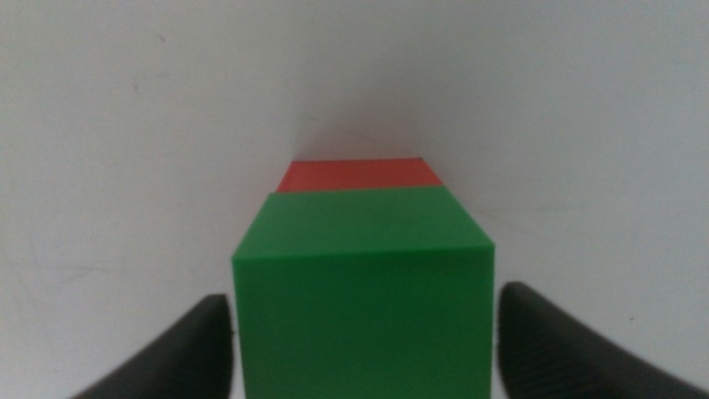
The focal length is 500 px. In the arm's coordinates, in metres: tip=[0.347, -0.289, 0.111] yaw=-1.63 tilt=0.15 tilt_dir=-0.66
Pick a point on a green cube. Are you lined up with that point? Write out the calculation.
Green cube: at (366, 289)
Spot straight below the gripper: (370, 330)
Gap right in the image ≈ -0.002 m
Gap up in the image ≈ 0.018 m
Image right, in the arm's axes = (cos(yaw), sin(yaw)) = (cos(-1.63), sin(-1.63)) = (-0.059, -0.998)
Image up, in the arm's axes = (-sin(yaw), cos(yaw)) = (0.998, -0.059)
Move = gap right × image right + gap up × image up = -0.002 × (-0.059, -0.998) + 0.018 × (0.998, -0.059) = (0.018, 0.001) m
Target = tip + move = (0.347, -0.289) + (0.018, 0.001) = (0.365, -0.288) m
Length of the move = √(0.018² + 0.001²) = 0.018 m
Lined up (within 0.02 m)? 0.018 < 0.02, so yes
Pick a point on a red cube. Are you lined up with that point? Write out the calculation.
Red cube: at (357, 175)
Spot straight below the gripper: (370, 330)
Gap right in the image ≈ 0.003 m
Gap up in the image ≈ 0.027 m
Image right, in the arm's axes = (cos(yaw), sin(yaw)) = (cos(-1.63), sin(-1.63)) = (-0.059, -0.998)
Image up, in the arm's axes = (-sin(yaw), cos(yaw)) = (0.998, -0.059)
Move = gap right × image right + gap up × image up = 0.003 × (-0.059, -0.998) + 0.027 × (0.998, -0.059) = (0.027, -0.005) m
Target = tip + move = (0.347, -0.289) + (0.027, -0.005) = (0.374, -0.294) m
Length of the move = √(0.027² + (-0.005)²) = 0.027 m
Lined up (within 0.02 m)? 0.027 ≥ 0.02, so no
